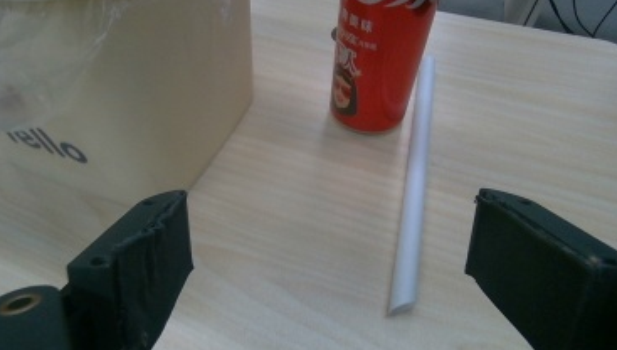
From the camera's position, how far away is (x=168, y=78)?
17.9 centimetres

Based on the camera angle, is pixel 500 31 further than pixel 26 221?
Yes

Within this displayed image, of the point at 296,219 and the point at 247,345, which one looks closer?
the point at 247,345

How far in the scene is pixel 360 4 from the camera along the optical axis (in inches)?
7.95

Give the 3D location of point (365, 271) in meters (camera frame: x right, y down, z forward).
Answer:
(0.031, 0.053, 0.202)

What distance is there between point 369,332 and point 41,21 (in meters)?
0.19

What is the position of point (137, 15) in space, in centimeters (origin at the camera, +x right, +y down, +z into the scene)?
(-6.9, -6.4, 14.5)

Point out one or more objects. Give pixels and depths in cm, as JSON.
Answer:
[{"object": "can", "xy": [379, 51], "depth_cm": 22.0}]

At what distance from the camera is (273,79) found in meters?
0.31

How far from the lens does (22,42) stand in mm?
128

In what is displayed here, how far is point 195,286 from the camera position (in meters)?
0.19

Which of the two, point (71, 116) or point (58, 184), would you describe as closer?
point (71, 116)

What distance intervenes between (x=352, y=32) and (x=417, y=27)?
37mm

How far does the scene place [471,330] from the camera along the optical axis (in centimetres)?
18.4

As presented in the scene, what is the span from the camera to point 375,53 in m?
0.22

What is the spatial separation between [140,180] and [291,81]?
158 millimetres

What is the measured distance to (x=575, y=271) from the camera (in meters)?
0.07
